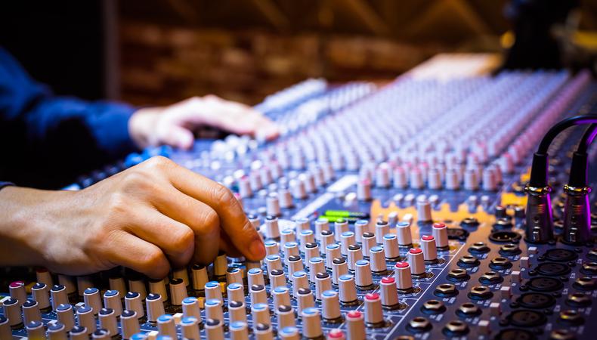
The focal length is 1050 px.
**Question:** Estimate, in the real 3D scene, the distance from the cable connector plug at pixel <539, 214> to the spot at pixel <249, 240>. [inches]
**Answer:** 9

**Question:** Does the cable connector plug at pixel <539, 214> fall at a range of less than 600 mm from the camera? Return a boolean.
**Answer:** False

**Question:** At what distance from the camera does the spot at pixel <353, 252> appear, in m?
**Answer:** 0.77

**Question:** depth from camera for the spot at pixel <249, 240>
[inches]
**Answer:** 31

